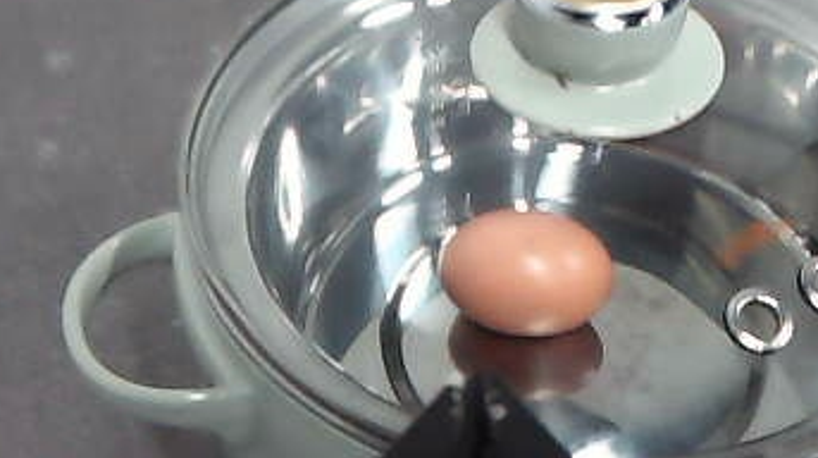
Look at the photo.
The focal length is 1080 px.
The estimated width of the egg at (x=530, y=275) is 0.040 metres.
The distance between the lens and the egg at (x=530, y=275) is 0.346 metres.
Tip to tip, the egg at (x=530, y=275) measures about 0.057 metres.
